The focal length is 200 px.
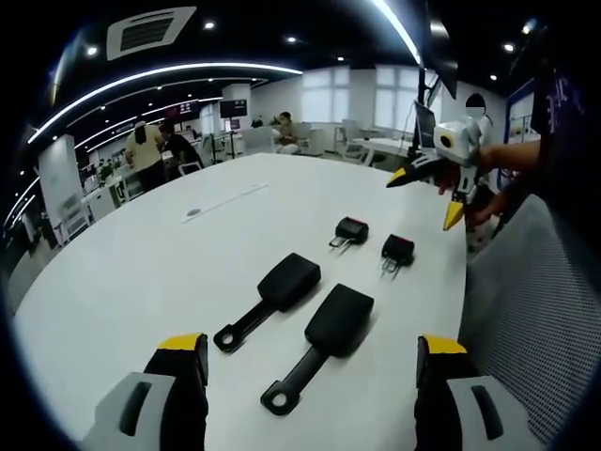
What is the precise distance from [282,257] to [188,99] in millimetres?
7063

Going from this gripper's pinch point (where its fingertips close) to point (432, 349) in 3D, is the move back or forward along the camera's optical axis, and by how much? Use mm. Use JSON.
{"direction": "back", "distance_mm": 39}

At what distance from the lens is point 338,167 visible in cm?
76.7

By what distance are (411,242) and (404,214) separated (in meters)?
0.162

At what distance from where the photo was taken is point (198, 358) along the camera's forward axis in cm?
7.1

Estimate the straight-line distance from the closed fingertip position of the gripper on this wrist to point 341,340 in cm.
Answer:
7.5

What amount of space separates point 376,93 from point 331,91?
46.10 inches

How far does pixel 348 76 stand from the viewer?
356.1cm

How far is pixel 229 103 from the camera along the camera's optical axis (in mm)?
2715

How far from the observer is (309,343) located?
198mm

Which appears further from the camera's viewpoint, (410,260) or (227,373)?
(410,260)

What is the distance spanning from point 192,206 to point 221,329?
1.421ft

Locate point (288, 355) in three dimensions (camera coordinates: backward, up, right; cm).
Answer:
(-18.6, -12.3, -2.2)

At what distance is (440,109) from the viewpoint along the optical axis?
2.543 m

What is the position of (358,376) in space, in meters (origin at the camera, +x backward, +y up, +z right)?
(-0.164, -0.138, 0.050)

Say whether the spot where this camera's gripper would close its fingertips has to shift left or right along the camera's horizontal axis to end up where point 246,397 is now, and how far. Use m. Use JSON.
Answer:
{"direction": "left", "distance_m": 0.065}

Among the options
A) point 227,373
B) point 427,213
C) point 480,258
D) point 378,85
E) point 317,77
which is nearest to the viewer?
point 227,373

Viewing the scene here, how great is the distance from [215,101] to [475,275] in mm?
7379

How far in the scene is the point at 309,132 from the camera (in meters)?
3.904

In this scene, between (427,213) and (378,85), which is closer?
(427,213)

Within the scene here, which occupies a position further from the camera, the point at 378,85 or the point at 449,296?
the point at 378,85

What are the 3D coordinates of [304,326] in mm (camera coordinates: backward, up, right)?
(-216, -100, -5)

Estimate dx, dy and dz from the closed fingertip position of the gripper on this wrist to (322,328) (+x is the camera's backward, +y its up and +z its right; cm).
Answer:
(-7.1, -3.0, 1.0)

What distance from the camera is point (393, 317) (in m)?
0.220

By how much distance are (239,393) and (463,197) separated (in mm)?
399

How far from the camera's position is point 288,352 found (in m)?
0.188

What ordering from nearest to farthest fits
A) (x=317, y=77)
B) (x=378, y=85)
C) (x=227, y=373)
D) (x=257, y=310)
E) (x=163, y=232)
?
(x=227, y=373)
(x=257, y=310)
(x=163, y=232)
(x=378, y=85)
(x=317, y=77)
